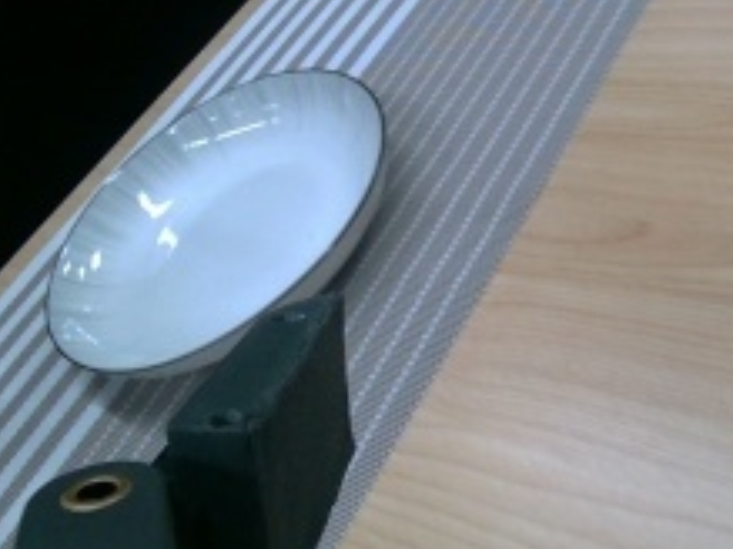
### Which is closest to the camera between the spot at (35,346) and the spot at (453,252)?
Looks like the spot at (453,252).

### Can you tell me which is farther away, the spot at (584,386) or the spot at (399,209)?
The spot at (399,209) is farther.

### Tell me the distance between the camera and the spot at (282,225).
About 0.365 m from the camera.

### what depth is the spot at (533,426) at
0.230 m or so.

